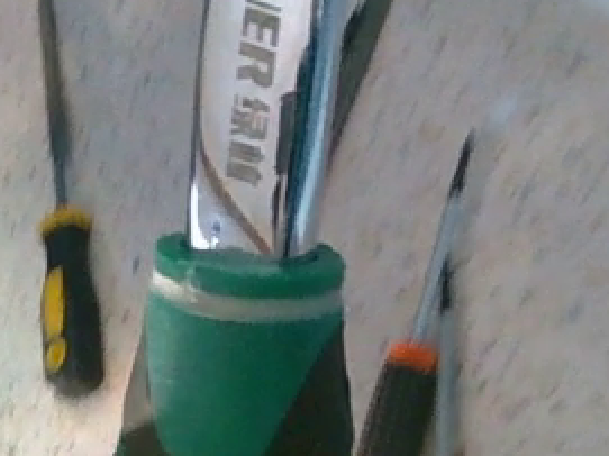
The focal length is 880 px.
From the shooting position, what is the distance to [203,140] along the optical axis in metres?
0.073

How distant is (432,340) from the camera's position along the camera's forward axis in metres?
0.205

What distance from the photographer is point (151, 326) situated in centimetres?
7.4

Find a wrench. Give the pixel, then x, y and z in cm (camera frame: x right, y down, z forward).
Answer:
(273, 73), at (-0.3, -1.3, 7.1)

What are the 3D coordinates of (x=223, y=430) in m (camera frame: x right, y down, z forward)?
(-0.007, 0.016, 0.072)

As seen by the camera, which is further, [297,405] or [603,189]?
[603,189]

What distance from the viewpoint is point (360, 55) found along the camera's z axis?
0.772 ft

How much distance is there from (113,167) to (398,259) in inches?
4.33

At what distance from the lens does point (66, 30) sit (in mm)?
314

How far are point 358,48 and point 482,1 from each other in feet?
0.112

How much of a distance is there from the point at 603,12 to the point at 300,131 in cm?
15.3

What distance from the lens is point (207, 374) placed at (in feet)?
0.234

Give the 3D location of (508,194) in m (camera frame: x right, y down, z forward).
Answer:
(0.046, -0.008, 0.205)

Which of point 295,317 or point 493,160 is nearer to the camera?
point 295,317

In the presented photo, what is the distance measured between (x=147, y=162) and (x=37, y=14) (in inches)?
3.83

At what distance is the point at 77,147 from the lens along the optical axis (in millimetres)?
294

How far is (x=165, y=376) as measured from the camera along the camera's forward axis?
0.073 meters

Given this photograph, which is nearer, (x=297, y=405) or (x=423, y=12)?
(x=297, y=405)
